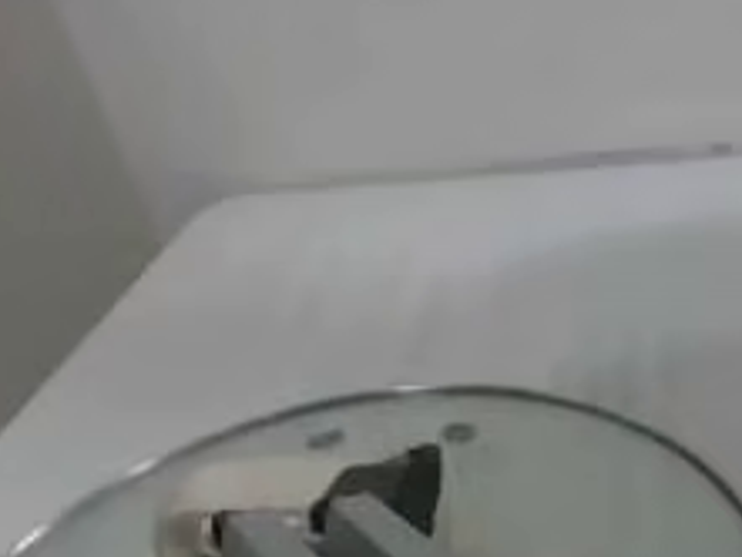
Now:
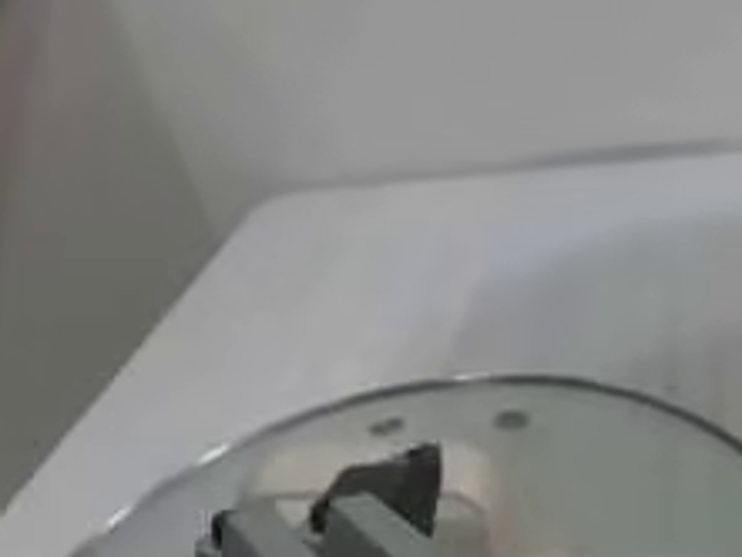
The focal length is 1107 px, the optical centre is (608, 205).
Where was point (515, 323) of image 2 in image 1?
[466, 332]
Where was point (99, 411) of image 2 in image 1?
[24, 420]
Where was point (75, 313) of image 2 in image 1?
[11, 317]
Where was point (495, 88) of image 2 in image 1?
[451, 90]
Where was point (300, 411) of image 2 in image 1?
[237, 421]
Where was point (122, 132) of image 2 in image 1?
[62, 130]
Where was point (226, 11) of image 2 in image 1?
[173, 6]
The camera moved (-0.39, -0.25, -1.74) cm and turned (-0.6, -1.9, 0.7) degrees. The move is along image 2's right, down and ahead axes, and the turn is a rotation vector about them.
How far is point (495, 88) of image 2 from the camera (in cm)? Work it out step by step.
Same point in image 1: (451, 90)
Lens distortion: small
Corrected for the turn = (451, 90) rotated by (0.6, 1.9, -0.7) degrees = (487, 80)
Disparity in x = 487 - 495 = -8 px, too small to triangulate
Estimated depth ≈ 69.5 cm
